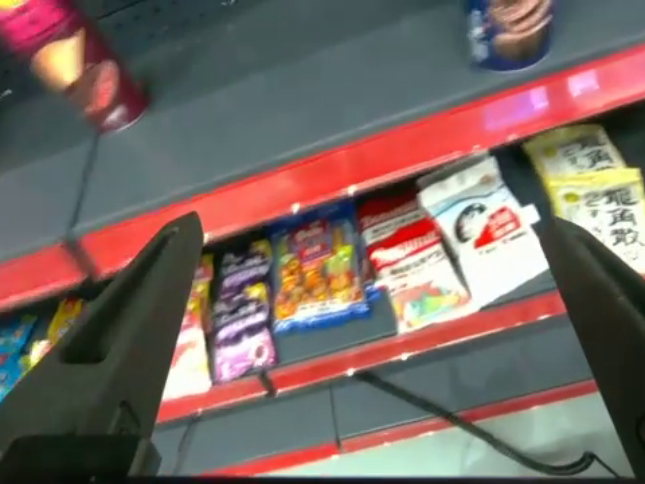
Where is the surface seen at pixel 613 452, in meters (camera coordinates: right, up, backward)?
(0.613, -0.443, -0.889)

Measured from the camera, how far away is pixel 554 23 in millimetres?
349

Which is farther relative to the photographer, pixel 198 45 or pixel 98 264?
pixel 198 45

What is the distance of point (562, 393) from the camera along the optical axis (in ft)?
3.01

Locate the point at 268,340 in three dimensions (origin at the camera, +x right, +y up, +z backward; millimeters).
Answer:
(-88, -162, -722)

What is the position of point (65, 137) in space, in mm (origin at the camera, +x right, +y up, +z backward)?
(-291, 118, -514)

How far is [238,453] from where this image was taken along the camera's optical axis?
1040 mm

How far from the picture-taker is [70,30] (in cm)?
40.2

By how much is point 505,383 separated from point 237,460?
0.64 m

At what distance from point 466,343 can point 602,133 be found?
525 millimetres

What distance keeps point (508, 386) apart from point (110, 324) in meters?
1.01

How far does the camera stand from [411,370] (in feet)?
3.33

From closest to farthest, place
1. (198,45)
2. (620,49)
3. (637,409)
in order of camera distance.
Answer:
(637,409)
(620,49)
(198,45)

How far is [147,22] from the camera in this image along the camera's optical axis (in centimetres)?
54.6

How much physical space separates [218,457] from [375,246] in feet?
2.25

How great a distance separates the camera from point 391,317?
0.69 m

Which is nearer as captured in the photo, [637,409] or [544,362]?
[637,409]

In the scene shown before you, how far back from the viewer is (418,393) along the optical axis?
98.6cm

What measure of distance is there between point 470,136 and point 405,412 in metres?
0.79

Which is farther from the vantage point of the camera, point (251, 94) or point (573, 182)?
point (573, 182)

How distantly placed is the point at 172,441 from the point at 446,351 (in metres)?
0.71

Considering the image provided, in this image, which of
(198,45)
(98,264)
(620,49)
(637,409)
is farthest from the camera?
(198,45)

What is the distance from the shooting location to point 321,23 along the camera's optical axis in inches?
18.43
